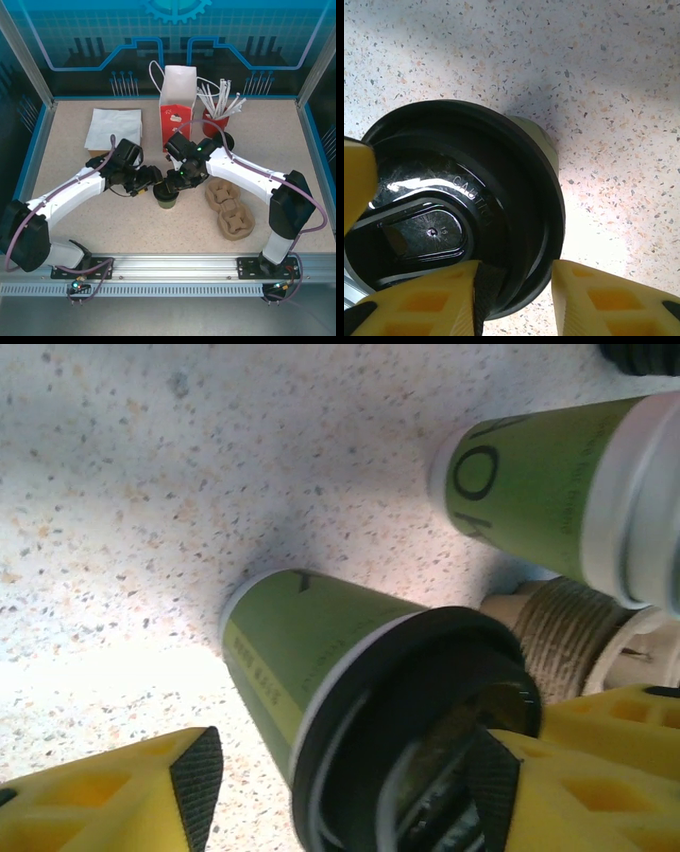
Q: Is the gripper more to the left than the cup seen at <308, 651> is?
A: No.
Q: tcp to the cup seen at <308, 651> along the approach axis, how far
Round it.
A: 3 cm.
